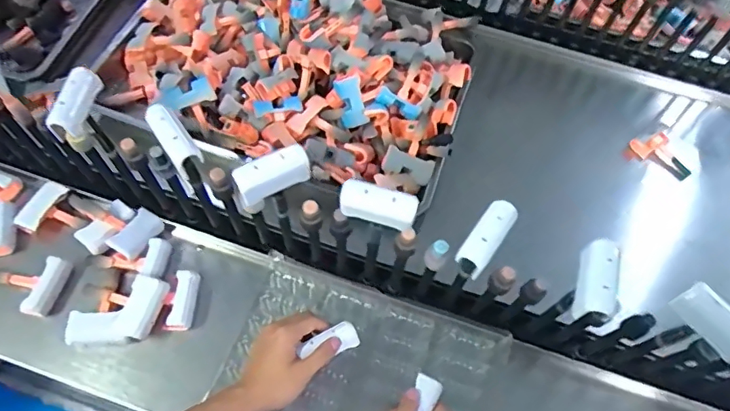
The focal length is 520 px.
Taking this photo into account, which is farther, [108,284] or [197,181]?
[108,284]

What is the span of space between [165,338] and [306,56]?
0.467 meters

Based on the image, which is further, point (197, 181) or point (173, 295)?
point (173, 295)

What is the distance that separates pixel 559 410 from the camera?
0.700 m

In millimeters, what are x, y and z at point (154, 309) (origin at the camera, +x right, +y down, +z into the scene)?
(-274, 136, 682)

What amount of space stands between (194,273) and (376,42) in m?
0.459

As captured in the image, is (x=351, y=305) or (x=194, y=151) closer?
(x=194, y=151)

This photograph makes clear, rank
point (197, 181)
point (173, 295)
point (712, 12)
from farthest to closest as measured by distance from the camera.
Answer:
point (712, 12) > point (173, 295) > point (197, 181)

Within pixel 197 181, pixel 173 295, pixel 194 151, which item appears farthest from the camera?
pixel 173 295

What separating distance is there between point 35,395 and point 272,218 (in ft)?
4.139

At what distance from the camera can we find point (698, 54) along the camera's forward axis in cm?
96.4

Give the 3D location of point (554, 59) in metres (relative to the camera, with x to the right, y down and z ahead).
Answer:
(0.394, -0.303, 1.065)

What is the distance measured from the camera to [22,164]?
0.843 m

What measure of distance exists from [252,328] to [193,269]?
121 mm

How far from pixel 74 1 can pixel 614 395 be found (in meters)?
1.209

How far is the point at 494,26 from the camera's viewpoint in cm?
102.8

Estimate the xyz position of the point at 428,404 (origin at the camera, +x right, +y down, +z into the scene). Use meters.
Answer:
(0.072, 0.223, 0.579)

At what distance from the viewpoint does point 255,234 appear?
0.784 metres

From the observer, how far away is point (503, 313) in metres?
0.672

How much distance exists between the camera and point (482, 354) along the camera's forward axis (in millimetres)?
683

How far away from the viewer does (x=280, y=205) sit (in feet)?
1.979

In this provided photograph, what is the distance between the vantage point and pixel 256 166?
1.720 ft

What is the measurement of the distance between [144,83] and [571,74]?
83.8cm
